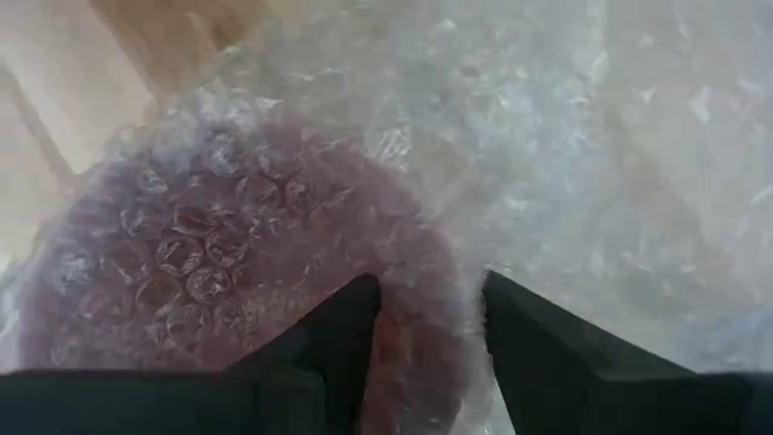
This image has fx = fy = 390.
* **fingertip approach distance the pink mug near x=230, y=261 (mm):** 11
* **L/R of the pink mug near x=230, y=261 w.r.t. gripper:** left
